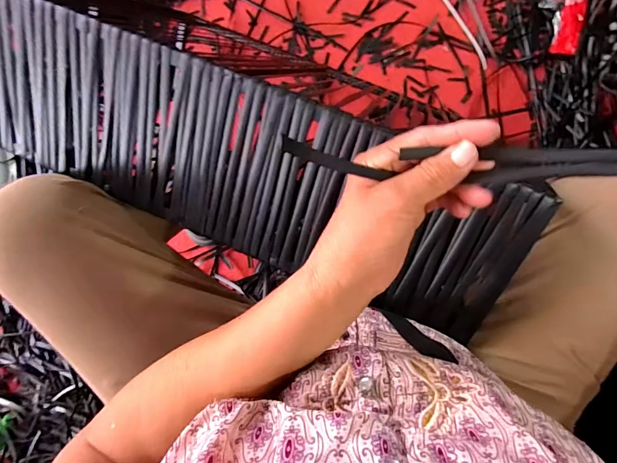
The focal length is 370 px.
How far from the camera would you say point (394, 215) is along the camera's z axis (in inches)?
8.97

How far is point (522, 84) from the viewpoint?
87.5cm

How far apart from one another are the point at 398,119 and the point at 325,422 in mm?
816

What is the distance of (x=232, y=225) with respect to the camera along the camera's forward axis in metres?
0.422

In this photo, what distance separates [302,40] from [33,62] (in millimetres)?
654

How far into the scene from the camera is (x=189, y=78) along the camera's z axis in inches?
14.49

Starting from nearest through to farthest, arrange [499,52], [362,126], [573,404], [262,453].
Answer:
[262,453], [362,126], [573,404], [499,52]

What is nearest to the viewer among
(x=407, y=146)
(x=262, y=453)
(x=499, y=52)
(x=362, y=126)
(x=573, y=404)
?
(x=262, y=453)

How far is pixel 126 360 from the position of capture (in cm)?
40.0

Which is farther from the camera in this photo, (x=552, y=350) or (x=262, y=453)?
(x=552, y=350)

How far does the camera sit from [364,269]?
0.787ft

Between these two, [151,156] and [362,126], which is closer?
[362,126]

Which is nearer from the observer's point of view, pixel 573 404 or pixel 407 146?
pixel 407 146

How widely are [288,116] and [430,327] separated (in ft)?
0.832

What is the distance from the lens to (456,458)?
0.673 ft

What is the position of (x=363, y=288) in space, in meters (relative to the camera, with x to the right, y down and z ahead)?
(0.037, 0.038, 0.251)

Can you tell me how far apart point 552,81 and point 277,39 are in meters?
0.668

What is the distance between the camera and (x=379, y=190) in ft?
0.761

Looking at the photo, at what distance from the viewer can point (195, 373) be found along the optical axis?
0.853 ft

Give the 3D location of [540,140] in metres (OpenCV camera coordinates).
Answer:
(0.536, -0.211, 0.846)

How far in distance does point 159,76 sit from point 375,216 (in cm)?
28.6

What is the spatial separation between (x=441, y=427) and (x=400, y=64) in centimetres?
86.0

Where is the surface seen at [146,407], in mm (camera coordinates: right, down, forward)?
(-109, 118, 261)
